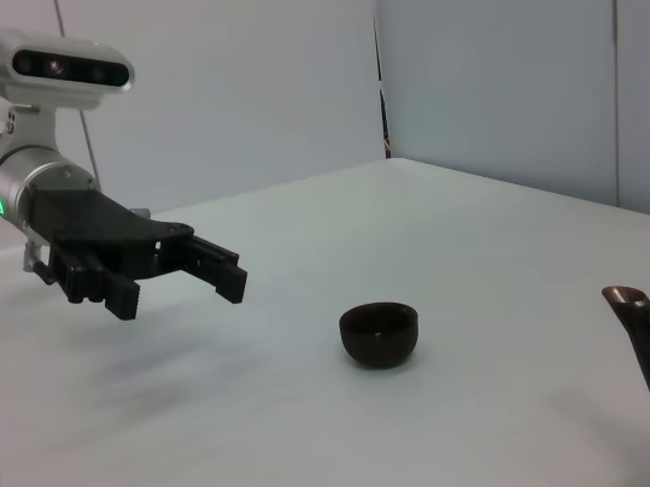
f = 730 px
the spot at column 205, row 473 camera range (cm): 38.6
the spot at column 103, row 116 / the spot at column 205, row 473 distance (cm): 57.4
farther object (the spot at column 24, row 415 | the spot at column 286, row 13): spot at column 286, row 13
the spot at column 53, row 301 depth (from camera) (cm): 66.0
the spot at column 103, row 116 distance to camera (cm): 85.3
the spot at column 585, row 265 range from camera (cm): 59.2
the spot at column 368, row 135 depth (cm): 102.7
